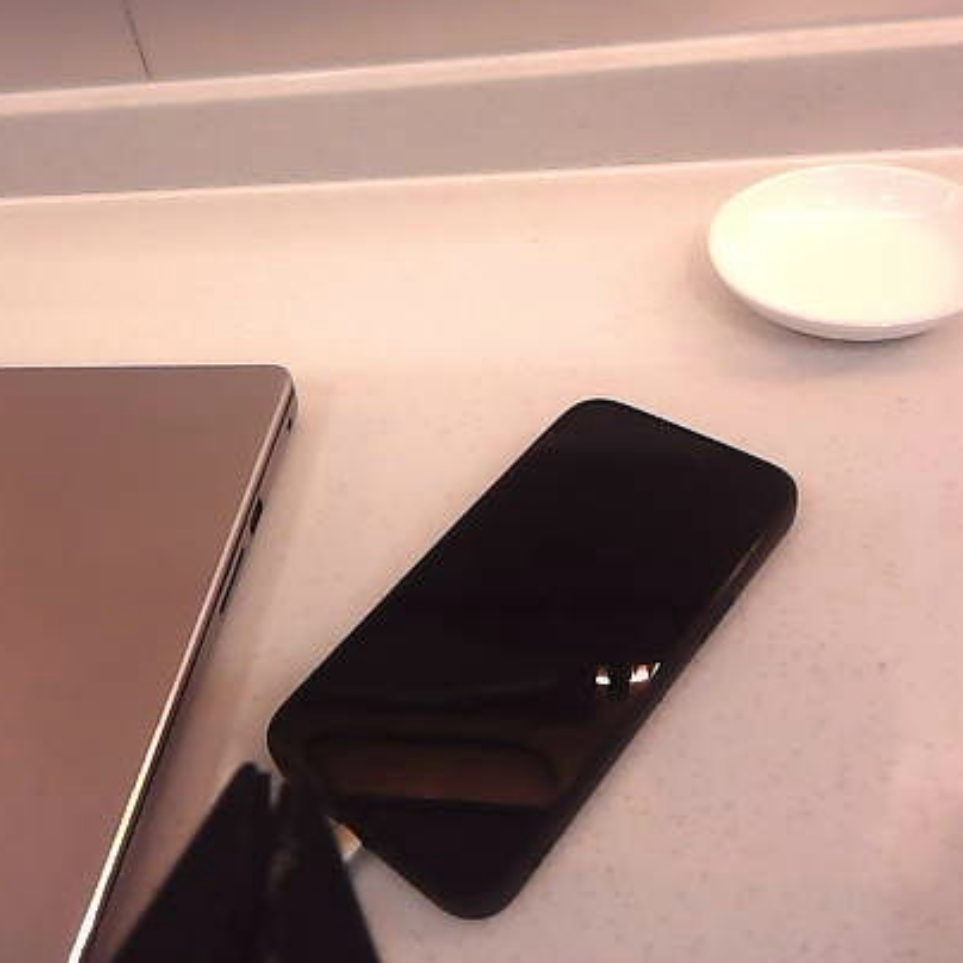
If the gripper fingers can only open to 30 millimeters, is the phone too wide to fit between them?
1: Yes
2: No
=> 1
The phone is the target. Which way does the small white dish at pixel (x=835, y=251) have to move in the image to reach it, right or left?
1: left
2: right
=> 1
If the phone were slid to the small white dish at pixel (x=835, y=251), which way would it move in the image, down or up?
1: down
2: up
=> 2
